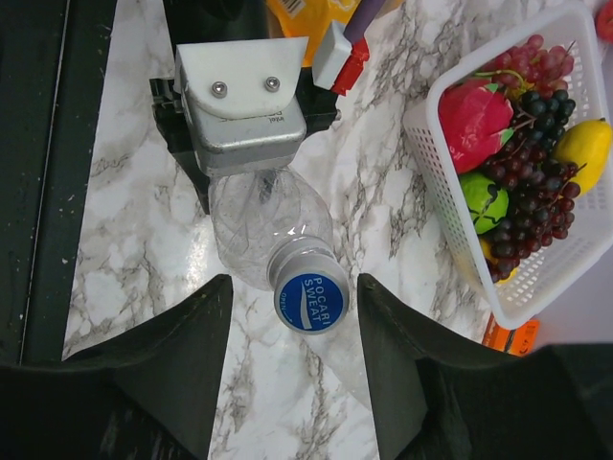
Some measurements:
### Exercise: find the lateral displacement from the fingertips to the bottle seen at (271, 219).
1.1 cm left.

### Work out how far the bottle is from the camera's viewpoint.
17.2 cm.

